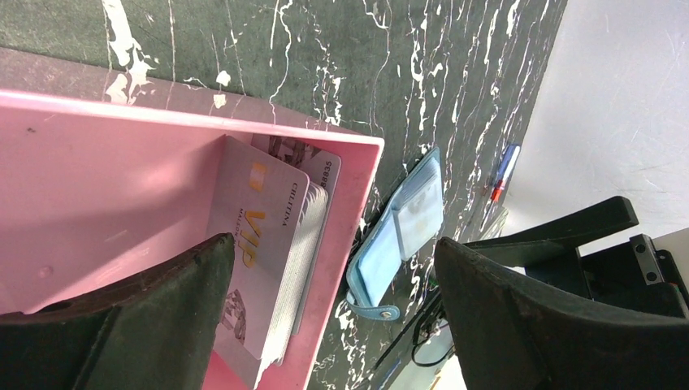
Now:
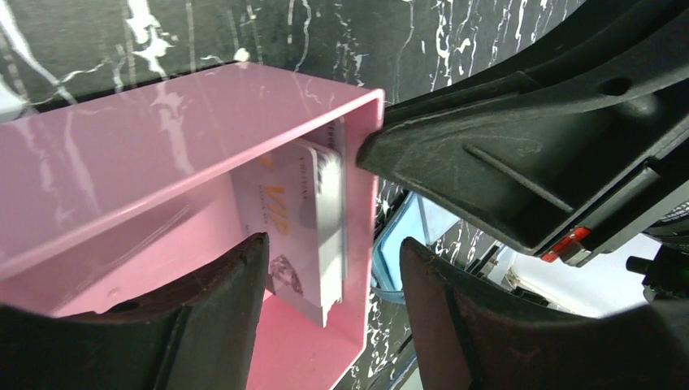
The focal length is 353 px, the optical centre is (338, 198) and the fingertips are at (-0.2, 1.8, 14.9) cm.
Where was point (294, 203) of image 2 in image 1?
[270, 231]
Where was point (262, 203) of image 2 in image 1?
[237, 229]
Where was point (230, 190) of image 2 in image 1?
[209, 211]
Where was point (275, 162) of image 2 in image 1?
[265, 186]
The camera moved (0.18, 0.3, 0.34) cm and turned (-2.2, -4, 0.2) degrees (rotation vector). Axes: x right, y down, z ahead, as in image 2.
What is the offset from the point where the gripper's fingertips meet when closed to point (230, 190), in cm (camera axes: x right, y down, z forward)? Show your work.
Same point in image 1: (209, 211)
Lens distortion: small
Corrected for the turn = (209, 211) rotated by (2.2, 4, -0.2) degrees = (236, 198)
Parallax in y = 198 − 190 = 8 px, too small to triangulate
Depth by eye ≈ 16.6 cm
Right of the camera = (x − centre x) × depth / focal length = (230 − 338) × 16.6 / 353 = -5.1 cm
Down from the camera = (y − centre y) × depth / focal length = (190 − 198) × 16.6 / 353 = -0.4 cm
From the fingertips = (right, down, depth) − fingertips = (-5.1, -0.4, 16.6) − (-0.2, 1.8, 14.9) = (-4.9, -2.2, 1.7) cm
Between the fingers? no
